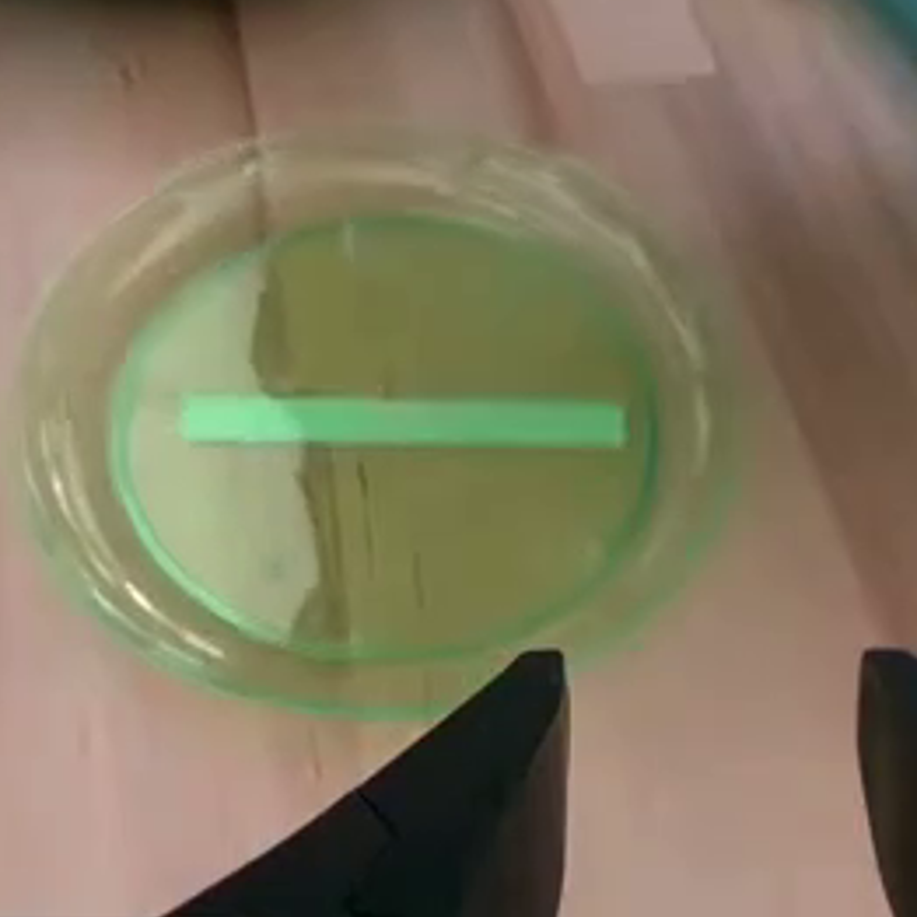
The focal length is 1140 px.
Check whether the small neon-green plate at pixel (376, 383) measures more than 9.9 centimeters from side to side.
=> Yes
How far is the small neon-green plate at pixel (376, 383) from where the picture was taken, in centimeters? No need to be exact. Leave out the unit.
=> 26
